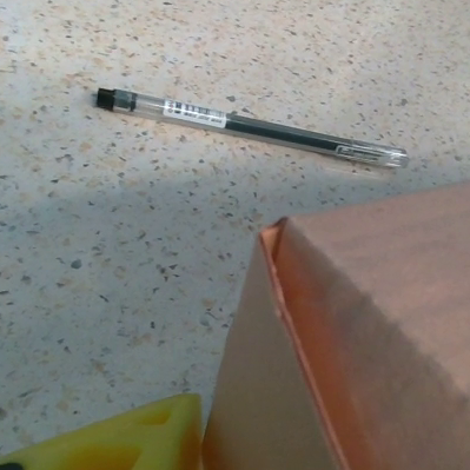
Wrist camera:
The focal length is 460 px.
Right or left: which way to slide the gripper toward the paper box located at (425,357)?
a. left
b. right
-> b.
